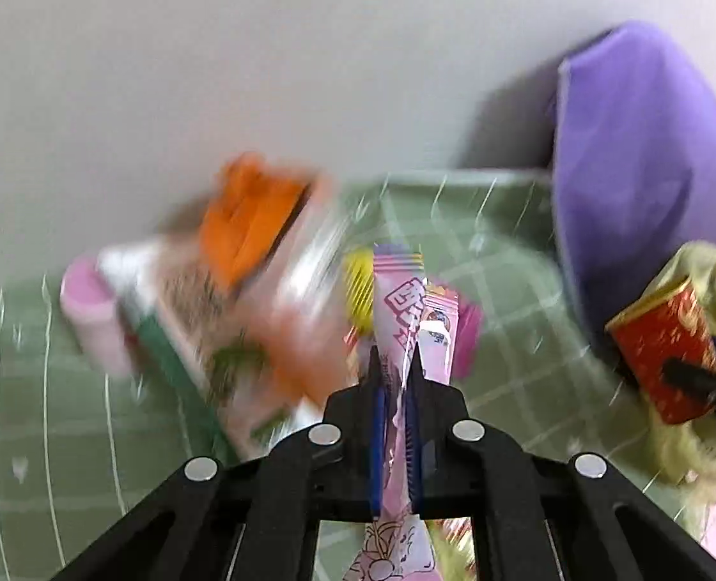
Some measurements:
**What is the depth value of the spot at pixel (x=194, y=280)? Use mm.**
About 205 mm.

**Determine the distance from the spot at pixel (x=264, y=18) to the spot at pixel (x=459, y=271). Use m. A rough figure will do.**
Estimated: 0.24 m.

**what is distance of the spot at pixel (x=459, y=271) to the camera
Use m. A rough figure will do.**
0.31 m or so.

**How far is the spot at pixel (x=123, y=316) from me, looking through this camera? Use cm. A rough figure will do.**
It's roughly 21 cm from the lens.

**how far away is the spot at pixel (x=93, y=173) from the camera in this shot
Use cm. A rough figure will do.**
About 22 cm.

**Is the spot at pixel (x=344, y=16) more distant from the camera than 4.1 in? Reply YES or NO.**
YES.

